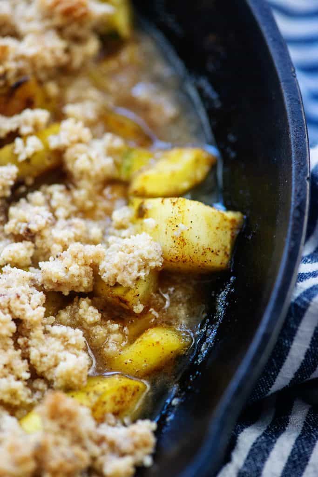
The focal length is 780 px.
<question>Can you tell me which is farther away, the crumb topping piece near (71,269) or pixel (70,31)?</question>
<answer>Depth comparison of the crumb topping piece near (71,269) and pixel (70,31): the farther is pixel (70,31).</answer>
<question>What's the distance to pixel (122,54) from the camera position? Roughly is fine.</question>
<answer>The distance between the lens and pixel (122,54) is 29 cm.</answer>
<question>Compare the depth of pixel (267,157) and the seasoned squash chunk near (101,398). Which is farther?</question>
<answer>Of pixel (267,157) and the seasoned squash chunk near (101,398), the one farther from the camera is pixel (267,157).</answer>
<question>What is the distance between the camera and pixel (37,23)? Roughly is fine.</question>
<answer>In this image, the depth of pixel (37,23) is roughly 27 cm.</answer>
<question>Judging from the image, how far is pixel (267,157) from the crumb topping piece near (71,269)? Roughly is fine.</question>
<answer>Going straight from pixel (267,157) to the crumb topping piece near (71,269) covers 7 cm.</answer>
